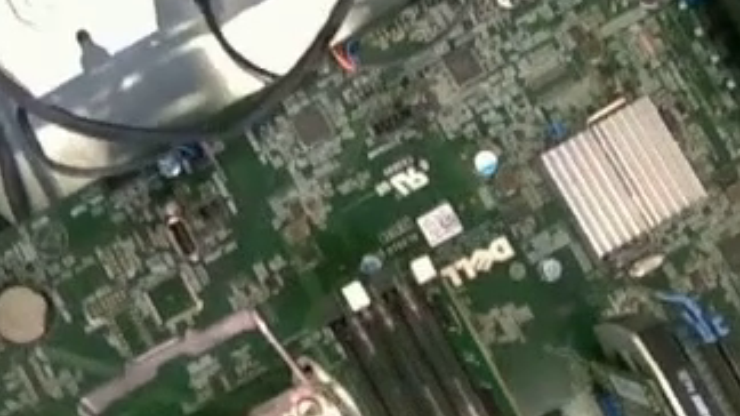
[request] How much distance lies between the socket at (x=195, y=398) and the motherboard at (x=535, y=85), point to point?
[reply] Somewhere around 0.165m.
[request] Teleop here, how wide is the finned silver heatsink at (x=622, y=181) so I can set the jaws?
[reply] About 0.043m.
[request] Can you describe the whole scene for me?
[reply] A green circuit board fills most of the view, crowded with small chips and connectors, with a silver finned heatsink at the upper right and dark memory slots near the bottom. Dark cables loop across a shiny metal surface at the upper left, and white Dell lettering is printed on the board. The image is a bit blurry.
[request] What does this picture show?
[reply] It shows a slightly blurry close-up of a green Dell computer motherboard with a finned heatsink, memory slots and some dark cables.
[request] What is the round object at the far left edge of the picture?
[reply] A coin cell battery.
